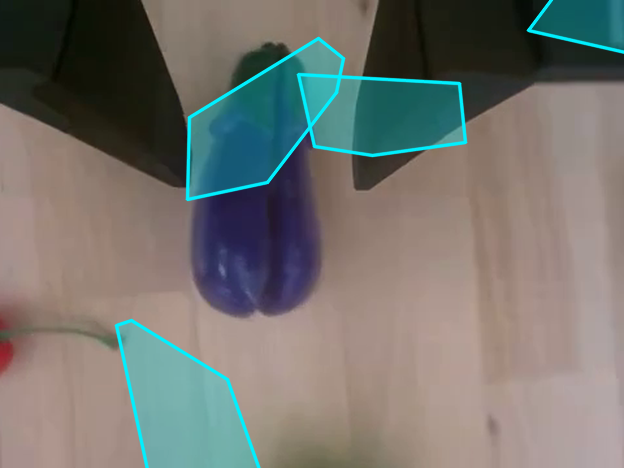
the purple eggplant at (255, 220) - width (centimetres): 3
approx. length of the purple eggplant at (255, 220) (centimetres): 7
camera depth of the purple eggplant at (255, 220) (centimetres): 10
